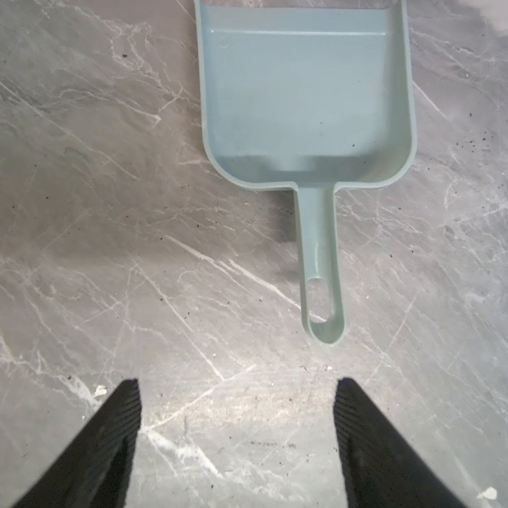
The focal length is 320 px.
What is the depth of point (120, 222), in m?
0.192
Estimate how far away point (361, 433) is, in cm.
7.3
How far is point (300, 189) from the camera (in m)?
0.188
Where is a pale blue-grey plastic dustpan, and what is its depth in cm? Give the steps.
Position in the image: (309, 128)
Edges: (301, 8), (322, 341)
Apparent size = √((322 - 301)² + (341 - 8)²) = 334 px
Actual size ≈ 19.1 cm
Depth = focal length · actual size / apparent size = 320 · 19.1 / 334 = 18.3 cm
